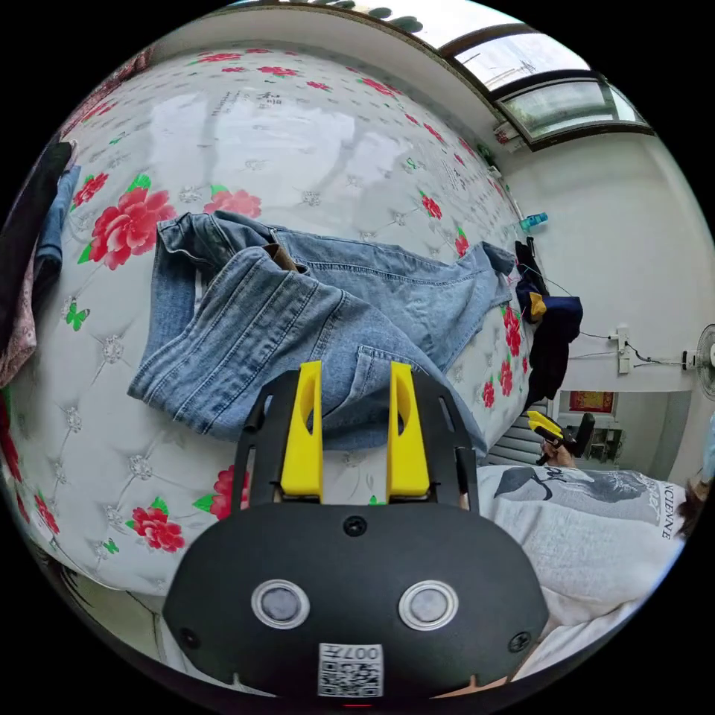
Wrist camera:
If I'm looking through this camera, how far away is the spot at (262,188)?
It's 23.8 centimeters away.
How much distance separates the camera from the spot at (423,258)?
The camera is 39.4 centimeters from the spot at (423,258).
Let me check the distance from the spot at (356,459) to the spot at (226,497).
I get 19.6 centimeters.
